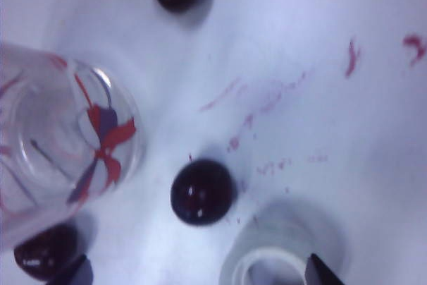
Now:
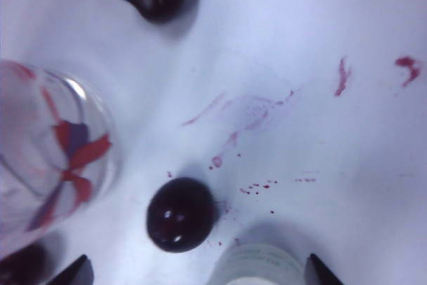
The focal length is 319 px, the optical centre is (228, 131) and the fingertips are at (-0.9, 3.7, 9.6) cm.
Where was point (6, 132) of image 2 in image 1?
[40, 120]
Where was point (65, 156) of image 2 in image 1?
[98, 137]
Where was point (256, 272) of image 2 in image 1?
[274, 243]
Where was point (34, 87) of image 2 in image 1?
[67, 74]
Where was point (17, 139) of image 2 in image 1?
[51, 125]
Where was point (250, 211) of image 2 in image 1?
[266, 190]
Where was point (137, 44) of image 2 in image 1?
[157, 34]
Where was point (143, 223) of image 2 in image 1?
[169, 200]
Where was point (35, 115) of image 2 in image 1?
[69, 99]
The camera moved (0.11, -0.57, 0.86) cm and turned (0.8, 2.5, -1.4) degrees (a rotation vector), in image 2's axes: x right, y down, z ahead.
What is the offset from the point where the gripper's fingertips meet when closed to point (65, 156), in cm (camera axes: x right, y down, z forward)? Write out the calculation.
Same point in image 1: (98, 137)
Lens distortion: small
Corrected for the turn = (98, 137) rotated by (-0.8, -2.5, 1.4) degrees = (81, 138)
Disparity in y = 138 - 156 = -18 px
Pixels from centre = 138 - 131 = 7 px
Depth = (focal length * move down - pixels from centre * move ahead) / disparity = (319 * (-0.57) - 7 * 0.86) / (-18) = (-181.83 - 6.02) / (-18) = -187.85 / (-18) = 10.4 cm
Right of the camera = (x - centre x) * depth / focal length = (65 - 228) * 10.4 / 319 = -5.3 cm
Down from the camera = (y - centre y) * depth / focal length = (156 - 131) * 10.4 / 319 = 0.8 cm
Offset = (right, down, depth) - fingertips = (-5.3, 0.8, 10.4) - (-0.9, 3.7, 9.6) = (-4.4, -2.9, 0.8) cm
If I closed now, would that point be between the fingertips? no
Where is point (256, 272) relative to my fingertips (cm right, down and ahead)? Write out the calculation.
Same point in image 1: (274, 243)
Lens distortion: small
Corrected for the turn = (274, 243) rotated by (-0.8, -2.5, 1.4) degrees = (257, 248)
Disparity in y = 248 - 272 = -24 px
Pixels from centre = 248 - 131 = 117 px
Depth = (focal length * move down - pixels from centre * move ahead) / disparity = (319 * (-0.57) - 117 * 0.86) / (-24) = (-181.83 - 100.62) / (-24) = -282.45 / (-24) = 11.8 cm
Right of the camera = (x - centre x) * depth / focal length = (256 - 228) * 11.8 / 319 = 1.0 cm
Down from the camera = (y - centre y) * depth / focal length = (272 - 131) * 11.8 / 319 = 5.2 cm
Offset = (right, down, depth) - fingertips = (1.0, 5.2, 11.8) - (-0.9, 3.7, 9.6) = (1.9, 1.5, 2.2) cm
If I closed now, would that point be between the fingertips? no
